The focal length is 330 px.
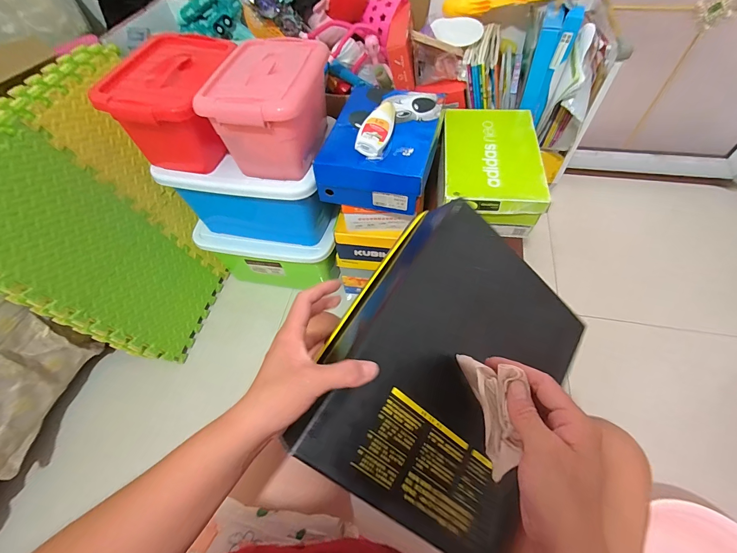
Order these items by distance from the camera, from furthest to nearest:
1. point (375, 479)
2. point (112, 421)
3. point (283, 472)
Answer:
point (112, 421) > point (283, 472) > point (375, 479)

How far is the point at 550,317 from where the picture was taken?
0.400 m

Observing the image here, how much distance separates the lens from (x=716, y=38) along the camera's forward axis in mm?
1320

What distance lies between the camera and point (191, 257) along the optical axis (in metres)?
1.000

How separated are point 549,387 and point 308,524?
0.310m

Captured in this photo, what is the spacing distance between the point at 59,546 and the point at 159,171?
67.0cm

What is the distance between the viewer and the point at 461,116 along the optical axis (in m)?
0.765

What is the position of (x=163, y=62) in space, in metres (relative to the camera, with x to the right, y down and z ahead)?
(-0.406, -0.424, 0.662)

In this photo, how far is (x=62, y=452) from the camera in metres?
0.888

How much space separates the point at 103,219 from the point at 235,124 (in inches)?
18.58

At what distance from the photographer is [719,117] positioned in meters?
1.416

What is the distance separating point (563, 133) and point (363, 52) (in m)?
0.551

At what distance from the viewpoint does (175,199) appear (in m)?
0.946

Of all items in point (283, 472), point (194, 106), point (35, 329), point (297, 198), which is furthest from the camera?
point (35, 329)

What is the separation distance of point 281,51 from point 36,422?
1064 mm

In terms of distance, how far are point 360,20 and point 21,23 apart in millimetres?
948

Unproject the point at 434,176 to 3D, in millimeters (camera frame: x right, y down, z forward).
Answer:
(161, -245, 814)

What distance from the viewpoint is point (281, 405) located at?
0.260 metres

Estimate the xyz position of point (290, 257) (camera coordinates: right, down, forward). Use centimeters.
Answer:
(-21.0, -5.2, 90.4)

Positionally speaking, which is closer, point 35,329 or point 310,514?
point 310,514

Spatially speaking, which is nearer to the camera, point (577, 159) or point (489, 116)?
point (489, 116)

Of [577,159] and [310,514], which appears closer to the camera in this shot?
[310,514]

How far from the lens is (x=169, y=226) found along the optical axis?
3.099 ft
